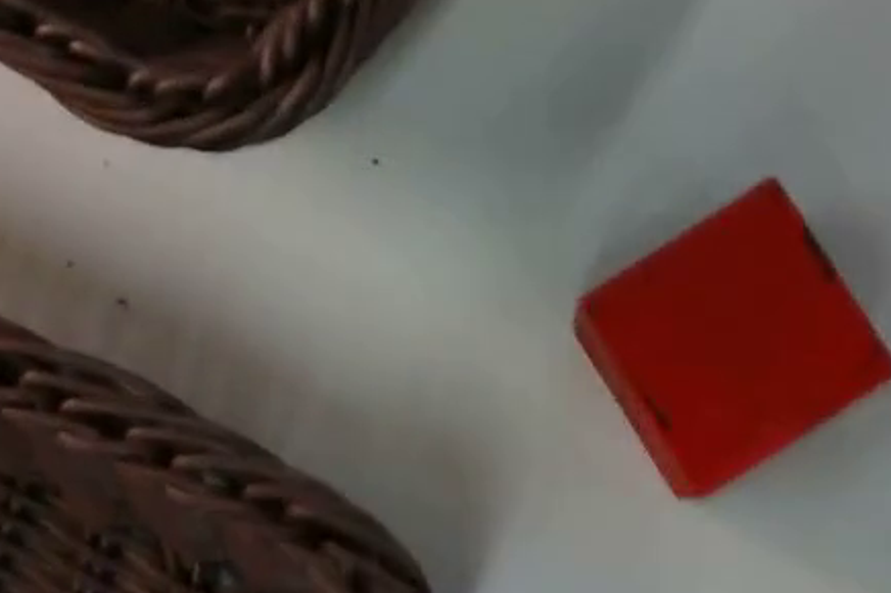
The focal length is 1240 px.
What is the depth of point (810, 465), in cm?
30.7
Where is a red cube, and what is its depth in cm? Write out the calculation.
Position in the image: (730, 340)
Opposite edges: (669, 244), (792, 439)
Size in the image = √((792 − 669)² + (439 − 244)²) = 231 px
True size ≈ 4.8 cm
Depth = focal length × true size ÷ size in the image = 1240 × 4.8 ÷ 231 = 25.8 cm
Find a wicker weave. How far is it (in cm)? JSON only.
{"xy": [227, 11], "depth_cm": 29.5}
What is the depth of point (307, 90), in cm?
23.9
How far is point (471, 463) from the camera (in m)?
0.305
